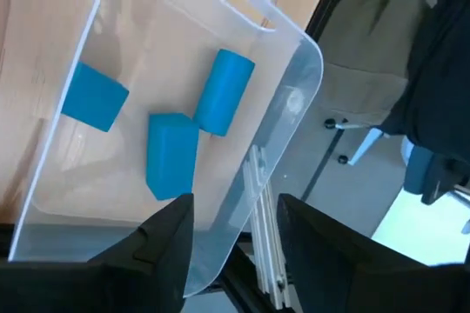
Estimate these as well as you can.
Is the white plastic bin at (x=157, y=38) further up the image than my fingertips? yes
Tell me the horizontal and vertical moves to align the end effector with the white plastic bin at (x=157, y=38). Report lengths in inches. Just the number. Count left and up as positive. [2.1, 2.7]
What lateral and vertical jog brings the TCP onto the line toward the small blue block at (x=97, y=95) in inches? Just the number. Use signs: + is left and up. [3.1, 1.3]
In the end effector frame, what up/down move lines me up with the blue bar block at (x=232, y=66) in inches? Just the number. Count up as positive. 1.9
